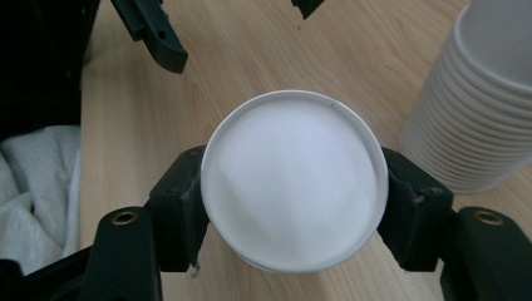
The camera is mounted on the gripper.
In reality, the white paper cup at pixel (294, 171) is 5 cm wide.
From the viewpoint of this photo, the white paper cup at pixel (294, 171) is 8 cm away.
